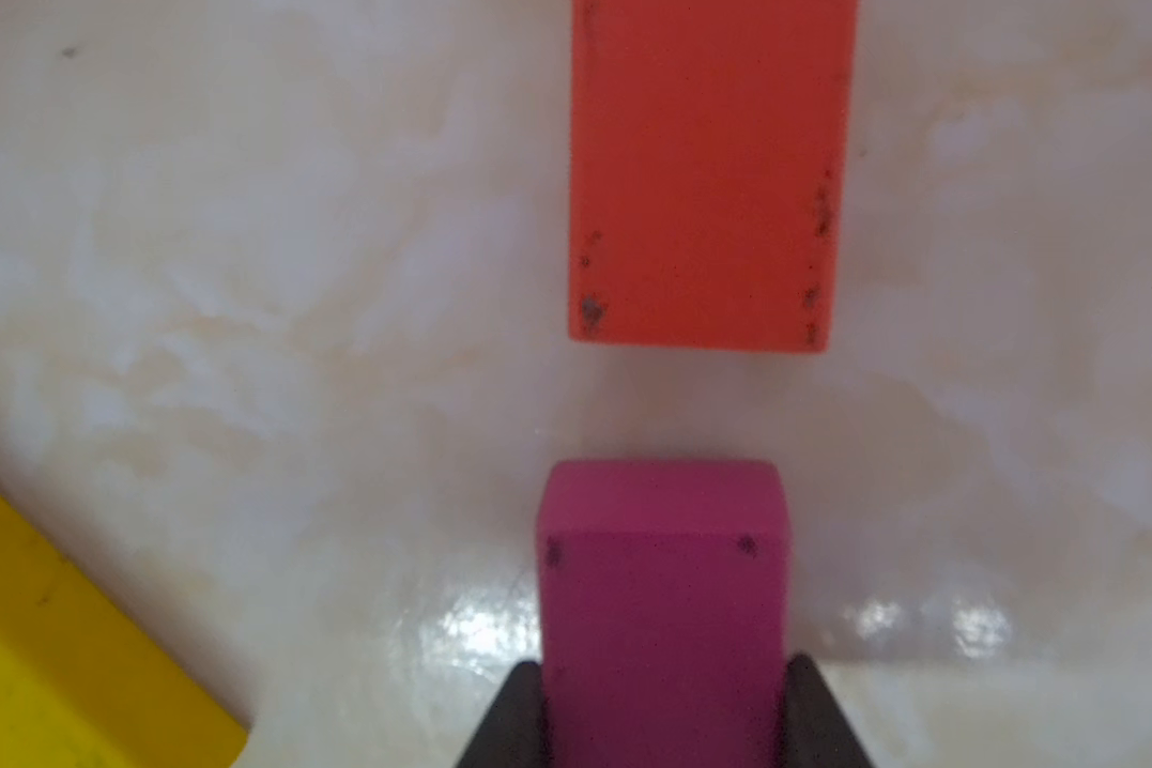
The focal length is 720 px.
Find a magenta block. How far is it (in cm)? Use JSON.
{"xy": [662, 537], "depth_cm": 8.2}
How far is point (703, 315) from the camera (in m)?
0.08
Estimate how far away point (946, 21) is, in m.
0.09
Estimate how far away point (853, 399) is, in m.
0.10
